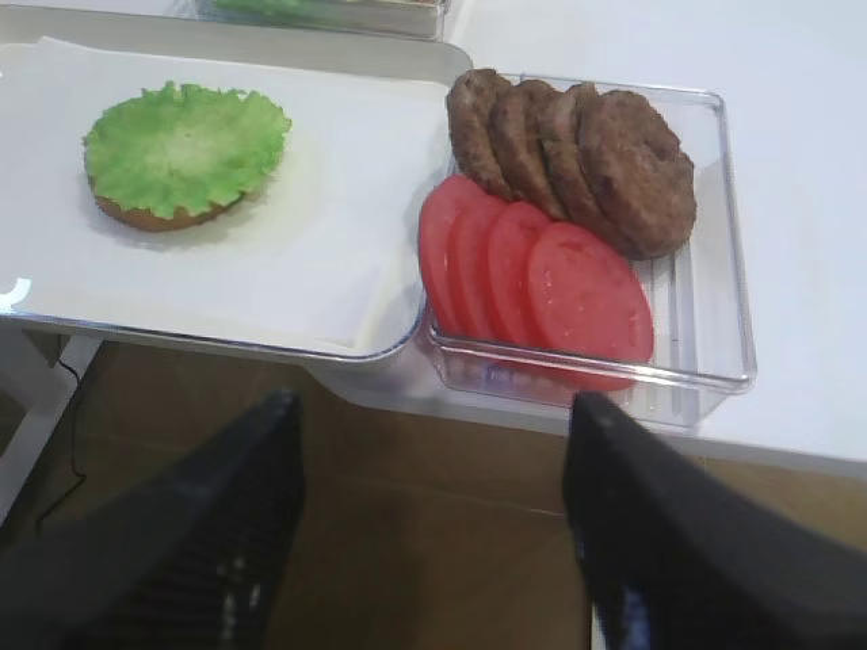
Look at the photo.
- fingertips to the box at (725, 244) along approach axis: 0.198 m
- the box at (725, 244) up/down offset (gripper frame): down 0.021 m
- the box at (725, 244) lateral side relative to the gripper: right
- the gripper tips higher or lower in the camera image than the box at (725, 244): lower
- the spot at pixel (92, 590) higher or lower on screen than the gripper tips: lower
